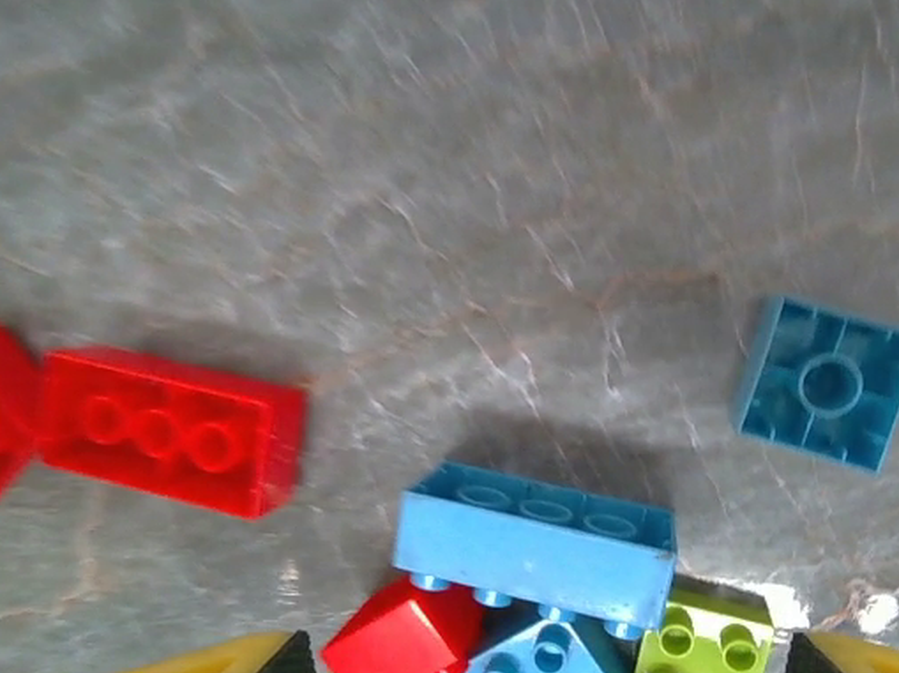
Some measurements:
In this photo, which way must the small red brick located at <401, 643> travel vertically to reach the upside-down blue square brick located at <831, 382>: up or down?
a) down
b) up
b)
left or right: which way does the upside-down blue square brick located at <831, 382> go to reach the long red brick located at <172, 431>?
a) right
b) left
b)
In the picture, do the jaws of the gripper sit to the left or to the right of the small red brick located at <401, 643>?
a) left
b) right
b)
